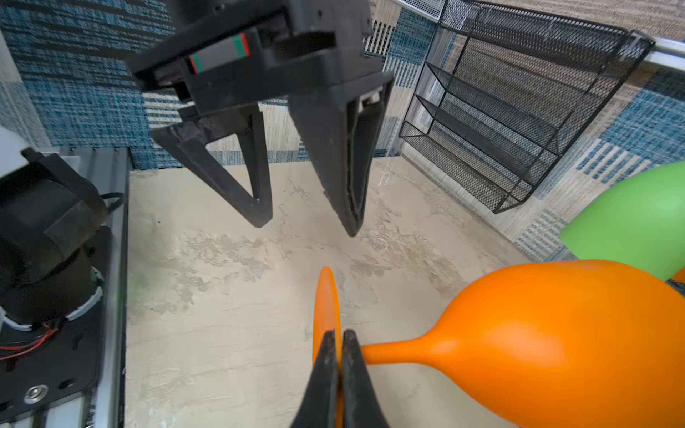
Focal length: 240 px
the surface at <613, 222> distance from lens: 22.8 centimetres
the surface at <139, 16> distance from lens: 38.0 centimetres
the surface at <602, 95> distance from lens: 42.7 centimetres
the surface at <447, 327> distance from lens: 11.7 centimetres
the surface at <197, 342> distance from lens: 26.1 centimetres
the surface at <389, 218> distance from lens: 52.2 centimetres
